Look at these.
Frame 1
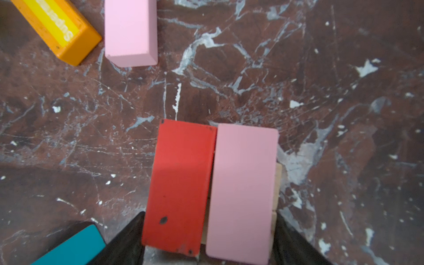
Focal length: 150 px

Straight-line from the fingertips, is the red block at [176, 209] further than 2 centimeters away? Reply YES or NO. YES
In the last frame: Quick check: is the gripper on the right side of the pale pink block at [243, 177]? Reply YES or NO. NO
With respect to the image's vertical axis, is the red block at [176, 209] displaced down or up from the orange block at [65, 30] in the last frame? down
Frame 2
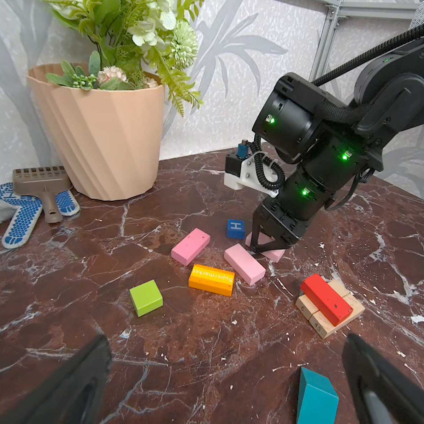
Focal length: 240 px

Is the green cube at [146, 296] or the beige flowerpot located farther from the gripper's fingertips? the beige flowerpot
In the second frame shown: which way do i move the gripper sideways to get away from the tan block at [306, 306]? left
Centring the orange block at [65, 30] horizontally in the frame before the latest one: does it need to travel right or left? right
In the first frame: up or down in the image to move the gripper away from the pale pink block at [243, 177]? down
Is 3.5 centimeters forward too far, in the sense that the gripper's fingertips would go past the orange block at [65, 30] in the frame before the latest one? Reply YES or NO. NO
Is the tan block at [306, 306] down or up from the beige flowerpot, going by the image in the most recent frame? down
